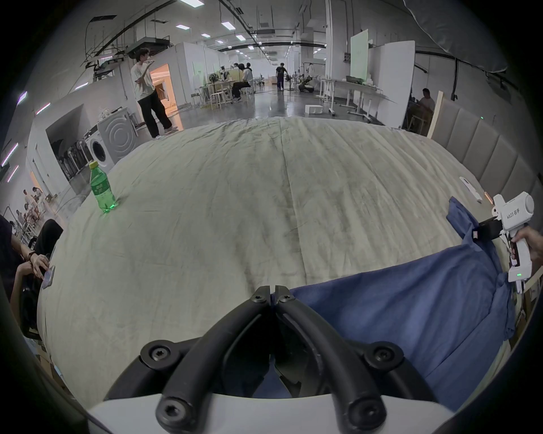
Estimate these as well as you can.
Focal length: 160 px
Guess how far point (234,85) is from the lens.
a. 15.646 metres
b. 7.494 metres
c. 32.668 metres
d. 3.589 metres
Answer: d
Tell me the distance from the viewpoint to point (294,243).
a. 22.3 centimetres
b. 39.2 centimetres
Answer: a
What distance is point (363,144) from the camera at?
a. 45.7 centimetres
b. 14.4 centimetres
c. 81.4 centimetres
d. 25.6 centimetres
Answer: a
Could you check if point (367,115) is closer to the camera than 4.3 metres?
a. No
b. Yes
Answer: b
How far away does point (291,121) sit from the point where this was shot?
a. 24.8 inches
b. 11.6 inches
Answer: a
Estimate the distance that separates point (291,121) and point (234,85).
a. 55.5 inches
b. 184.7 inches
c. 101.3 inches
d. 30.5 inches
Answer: b
